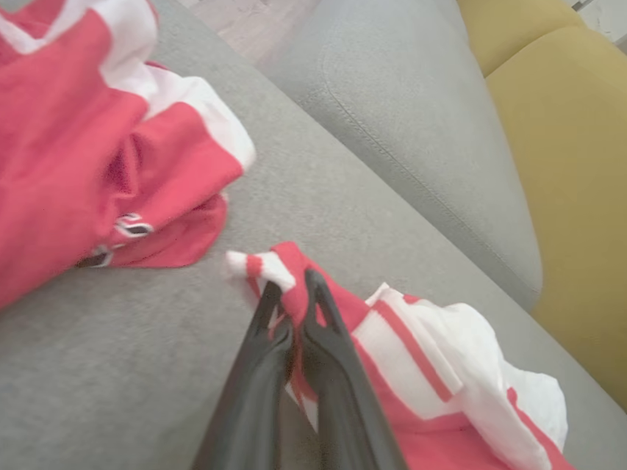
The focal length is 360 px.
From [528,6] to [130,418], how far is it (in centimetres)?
184.6

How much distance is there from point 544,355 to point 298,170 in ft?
1.086

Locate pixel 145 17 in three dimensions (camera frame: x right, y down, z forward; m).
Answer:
(-0.070, -0.090, 0.147)

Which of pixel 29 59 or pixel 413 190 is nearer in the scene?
pixel 29 59

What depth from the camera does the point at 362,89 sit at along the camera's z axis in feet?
1.556

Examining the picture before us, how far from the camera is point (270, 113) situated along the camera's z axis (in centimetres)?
25.6

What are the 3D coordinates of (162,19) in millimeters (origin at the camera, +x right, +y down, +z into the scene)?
(-102, -147, 242)

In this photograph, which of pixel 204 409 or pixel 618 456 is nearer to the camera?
pixel 204 409

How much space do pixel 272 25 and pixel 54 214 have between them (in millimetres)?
1287

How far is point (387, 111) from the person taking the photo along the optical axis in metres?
0.483

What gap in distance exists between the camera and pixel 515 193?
699 millimetres

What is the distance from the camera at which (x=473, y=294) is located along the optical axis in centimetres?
32.9

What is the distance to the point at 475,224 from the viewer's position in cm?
53.6

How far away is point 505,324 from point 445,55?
27.65 inches

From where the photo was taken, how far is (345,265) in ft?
0.708

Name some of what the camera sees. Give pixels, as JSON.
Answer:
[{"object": "garment", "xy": [434, 380]}]

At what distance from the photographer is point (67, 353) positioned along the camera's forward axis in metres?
0.107

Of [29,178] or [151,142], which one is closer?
[29,178]
